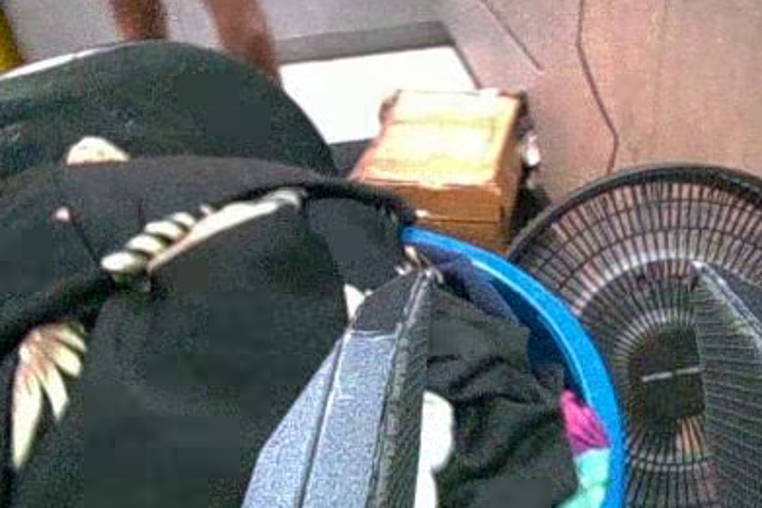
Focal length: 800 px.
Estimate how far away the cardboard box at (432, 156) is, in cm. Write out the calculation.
Actual span ≈ 24.9 cm
Edges: (373, 144), (520, 175)
Span in pixels = √((520 − 373)² + (175 − 144)²) = 150 px
Depth = focal length × actual span / span in pixels = 800 × 24.9 / 150 = 132.8 cm
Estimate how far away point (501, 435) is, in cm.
28.9
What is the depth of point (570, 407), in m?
0.320
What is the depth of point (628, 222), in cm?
61.6
